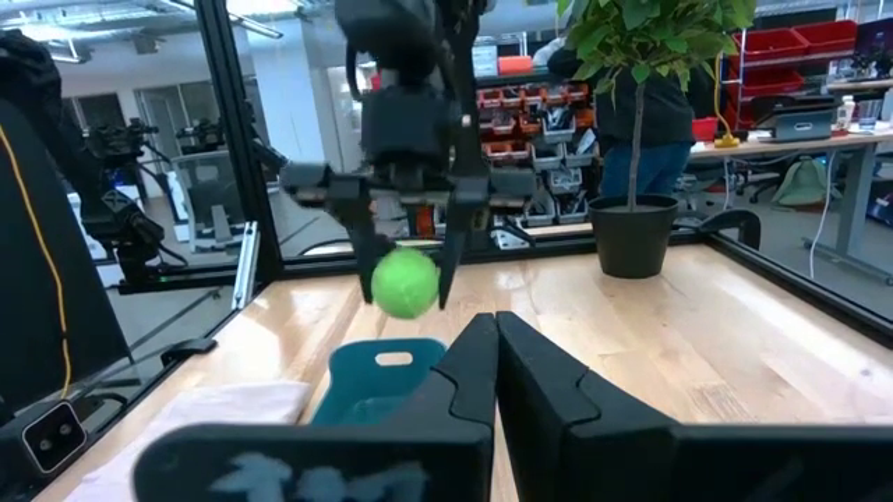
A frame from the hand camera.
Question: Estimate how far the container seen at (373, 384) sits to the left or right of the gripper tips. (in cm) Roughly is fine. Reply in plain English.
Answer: The horizontal offset in the image from the tool tip to the container seen at (373, 384) is 8 centimeters left.

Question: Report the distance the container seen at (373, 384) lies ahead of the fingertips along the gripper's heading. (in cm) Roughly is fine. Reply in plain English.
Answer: Looking down the gripper's axis, the fingertips are behind the container seen at (373, 384) by 24 centimeters.

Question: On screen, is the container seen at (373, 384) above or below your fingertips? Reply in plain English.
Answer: In the photo, the container seen at (373, 384) is below the fingertips.

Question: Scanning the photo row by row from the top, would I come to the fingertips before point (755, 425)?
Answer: Yes.

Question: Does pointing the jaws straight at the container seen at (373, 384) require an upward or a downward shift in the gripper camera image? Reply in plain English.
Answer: Seen from the hand camera, aiming at the container seen at (373, 384) calls for a shift down.

